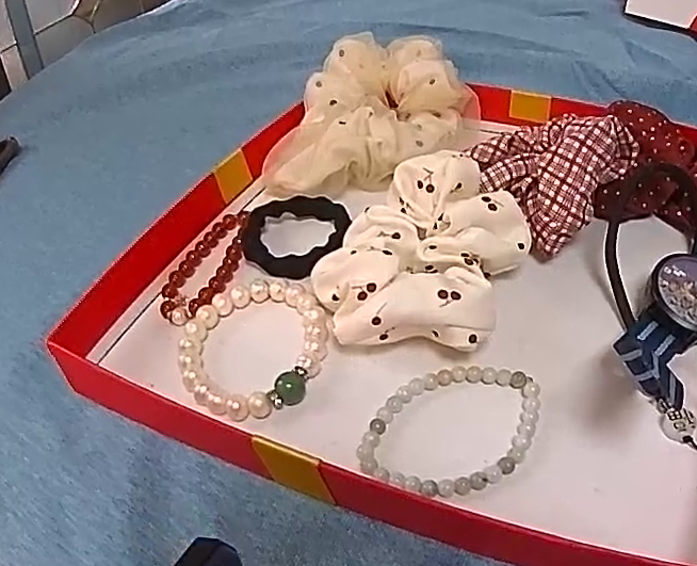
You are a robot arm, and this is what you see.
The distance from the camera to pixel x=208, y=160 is 41.5 centimetres.
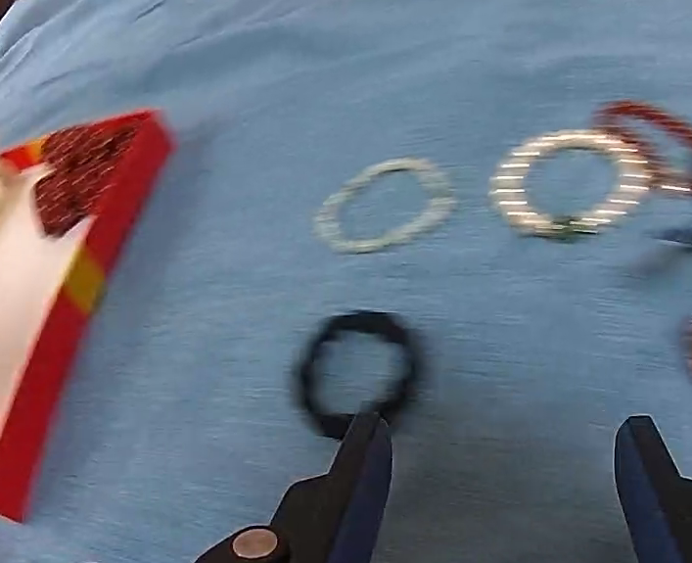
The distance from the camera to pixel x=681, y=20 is 30.6 centimetres.
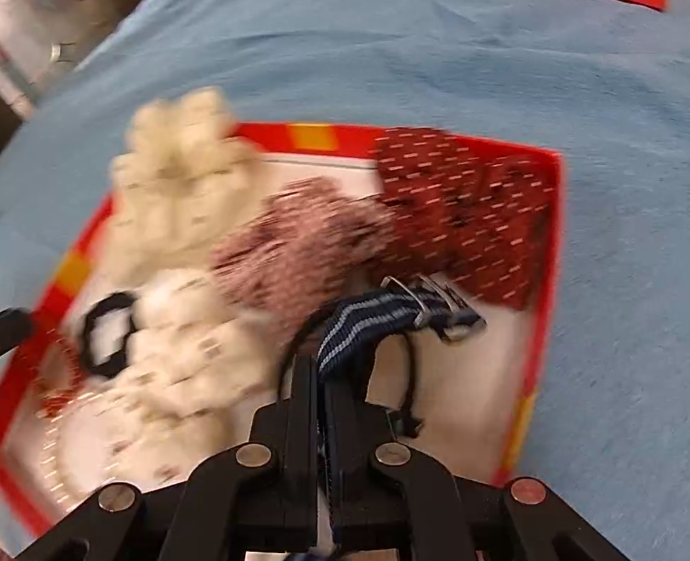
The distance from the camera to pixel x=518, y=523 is 6.0 centimetres.
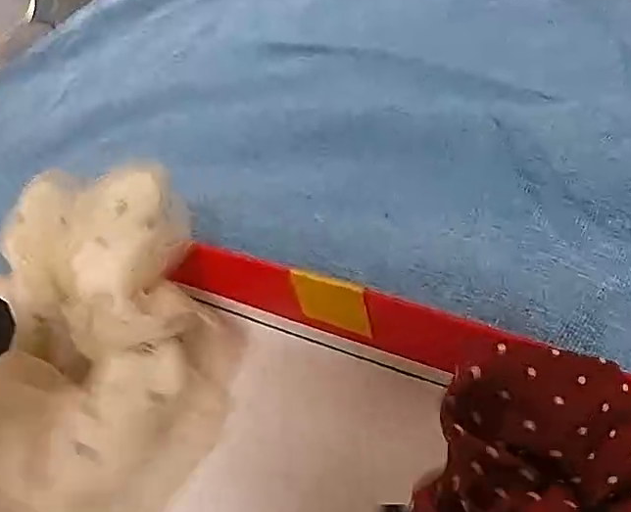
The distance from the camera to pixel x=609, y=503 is 9.3 centimetres.
